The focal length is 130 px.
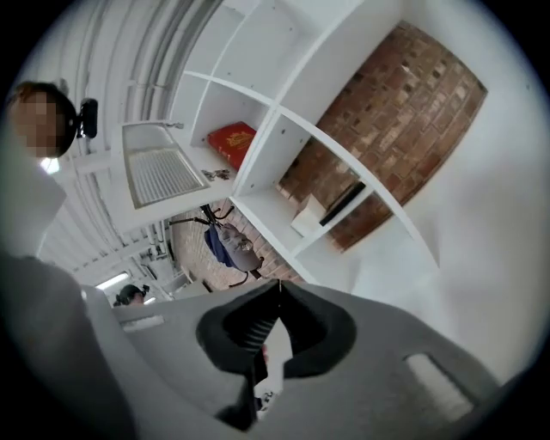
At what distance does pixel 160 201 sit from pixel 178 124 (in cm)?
57.8

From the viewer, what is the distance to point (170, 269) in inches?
102.85

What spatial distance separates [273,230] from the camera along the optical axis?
1.275ft

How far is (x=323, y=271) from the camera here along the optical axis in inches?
15.50

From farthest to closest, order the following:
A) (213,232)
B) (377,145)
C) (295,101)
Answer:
(213,232)
(377,145)
(295,101)

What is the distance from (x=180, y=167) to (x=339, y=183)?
610 millimetres

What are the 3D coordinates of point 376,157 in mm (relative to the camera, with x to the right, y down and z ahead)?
(387, -238, 407)

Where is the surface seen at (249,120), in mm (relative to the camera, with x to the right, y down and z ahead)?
(-134, -478, 540)

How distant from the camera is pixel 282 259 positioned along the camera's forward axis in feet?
2.769

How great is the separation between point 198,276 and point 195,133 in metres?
2.454

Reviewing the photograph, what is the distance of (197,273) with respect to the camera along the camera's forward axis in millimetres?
2077

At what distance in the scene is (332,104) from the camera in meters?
0.410

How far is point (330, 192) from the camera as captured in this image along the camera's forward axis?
1.801ft

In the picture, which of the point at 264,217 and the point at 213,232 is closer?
the point at 264,217

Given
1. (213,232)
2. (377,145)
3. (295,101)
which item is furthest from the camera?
(213,232)

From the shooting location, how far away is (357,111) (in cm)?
37.7

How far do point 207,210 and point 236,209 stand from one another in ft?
0.877

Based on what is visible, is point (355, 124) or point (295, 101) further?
point (355, 124)

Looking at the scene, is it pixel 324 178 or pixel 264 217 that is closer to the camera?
pixel 264 217

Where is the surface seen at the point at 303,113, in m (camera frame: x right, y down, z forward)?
(0.080, -0.316, 0.326)

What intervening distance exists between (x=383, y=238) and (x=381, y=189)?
31.5cm

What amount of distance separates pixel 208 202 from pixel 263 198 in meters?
0.196

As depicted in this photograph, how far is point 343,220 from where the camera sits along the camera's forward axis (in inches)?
22.07
